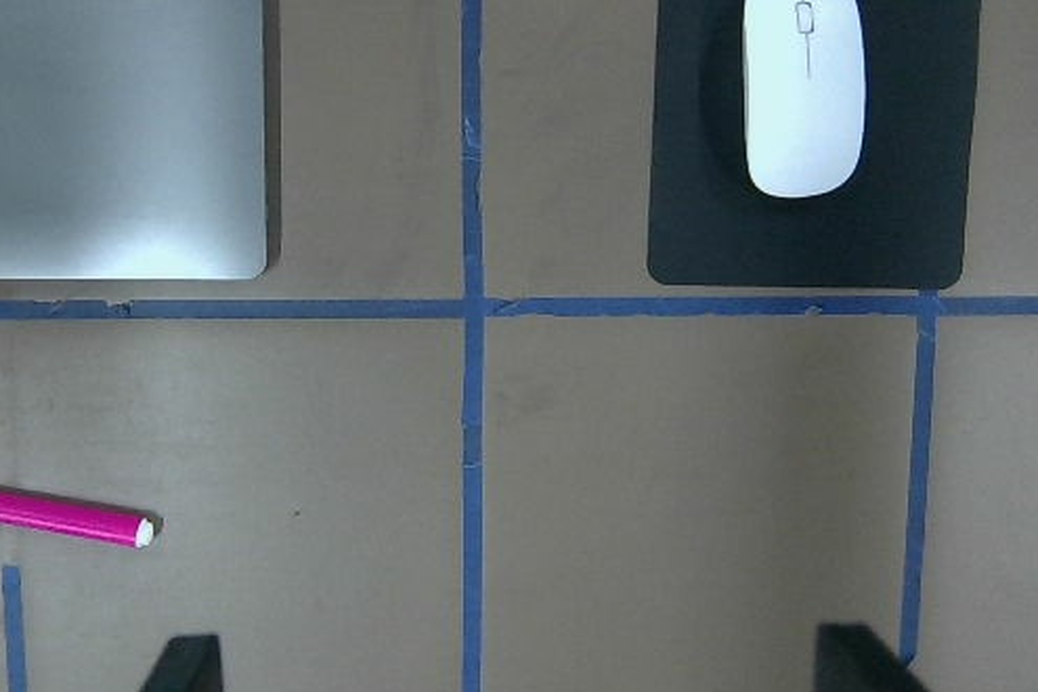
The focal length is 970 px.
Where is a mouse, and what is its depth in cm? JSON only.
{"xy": [802, 15], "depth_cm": 46.2}
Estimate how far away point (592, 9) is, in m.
0.48
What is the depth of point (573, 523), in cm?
51.2
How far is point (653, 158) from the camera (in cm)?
49.1
